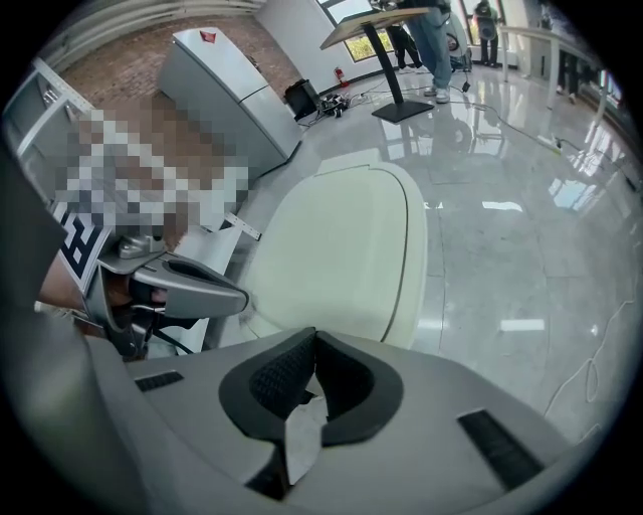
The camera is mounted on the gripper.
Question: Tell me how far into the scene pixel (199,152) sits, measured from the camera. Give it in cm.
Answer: 101.7 cm or so.

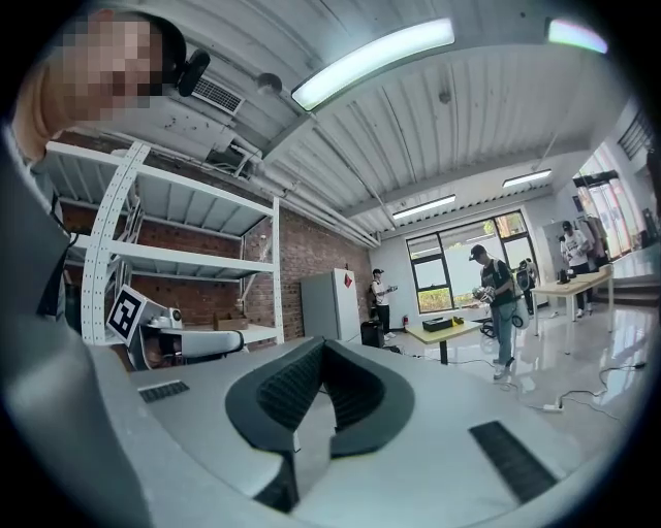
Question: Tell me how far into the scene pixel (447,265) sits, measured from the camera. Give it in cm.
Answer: 347.4 cm or so.

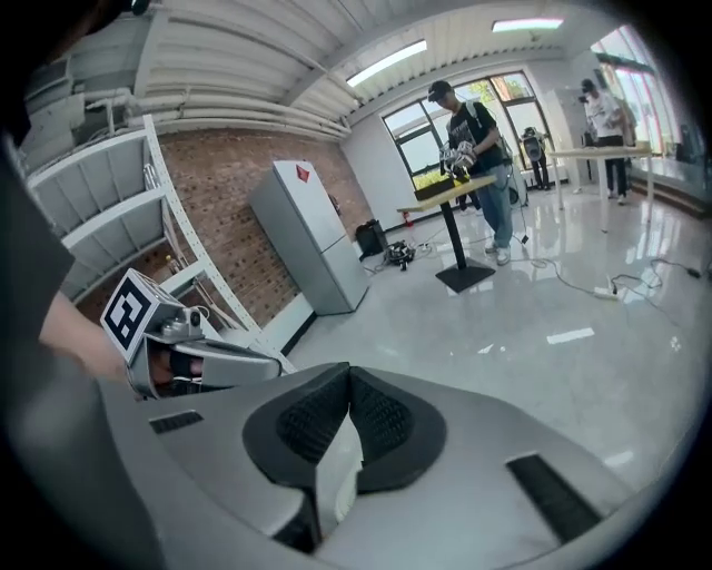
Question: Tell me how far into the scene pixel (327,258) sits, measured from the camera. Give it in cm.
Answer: 141.5 cm or so.

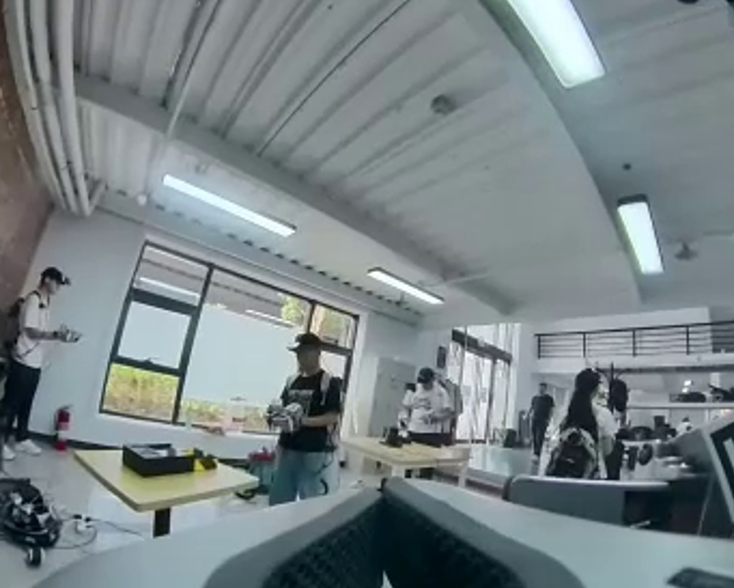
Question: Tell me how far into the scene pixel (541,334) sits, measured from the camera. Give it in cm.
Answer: 444.1 cm or so.

